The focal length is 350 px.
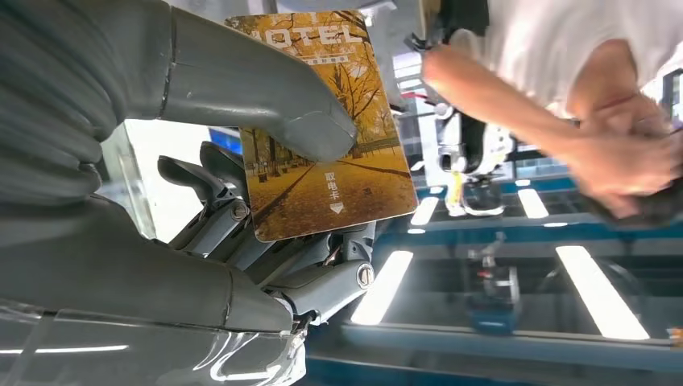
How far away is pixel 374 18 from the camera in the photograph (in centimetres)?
348.5

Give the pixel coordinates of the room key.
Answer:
(354, 183)
